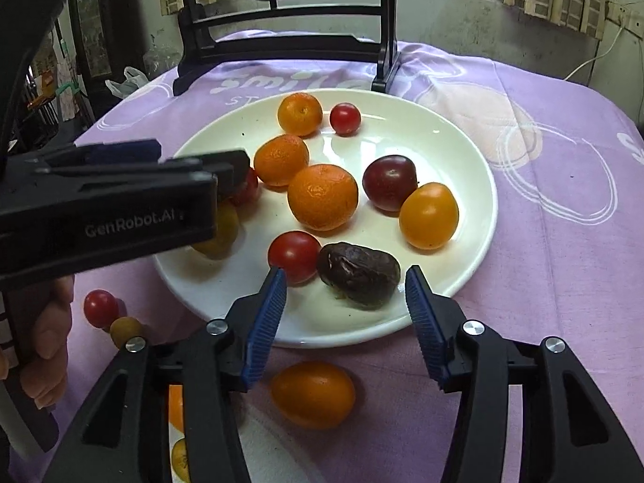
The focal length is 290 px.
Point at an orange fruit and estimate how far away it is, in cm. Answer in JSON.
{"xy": [322, 194], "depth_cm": 17.2}
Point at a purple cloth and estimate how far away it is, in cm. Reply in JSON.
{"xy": [557, 272], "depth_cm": 16.3}
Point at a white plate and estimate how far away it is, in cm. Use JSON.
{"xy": [317, 319], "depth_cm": 14.8}
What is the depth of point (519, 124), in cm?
28.1
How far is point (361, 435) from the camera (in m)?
0.110
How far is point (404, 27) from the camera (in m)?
0.856
